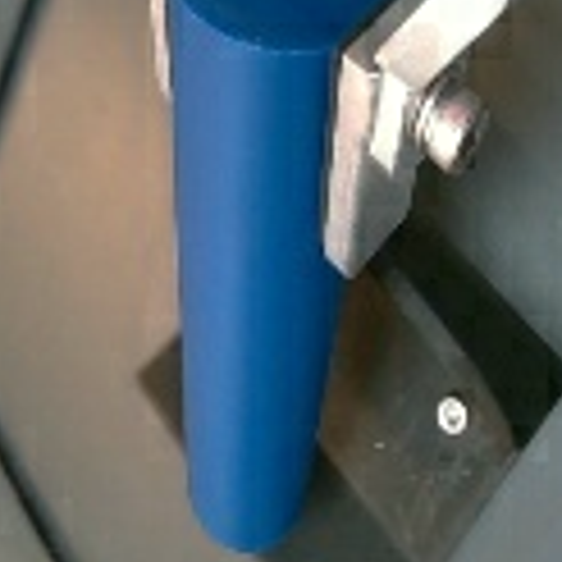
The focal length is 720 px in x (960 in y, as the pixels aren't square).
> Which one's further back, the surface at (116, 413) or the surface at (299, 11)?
The surface at (116, 413)
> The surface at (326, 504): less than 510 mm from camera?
Yes
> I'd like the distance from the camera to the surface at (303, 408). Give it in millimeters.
189 mm
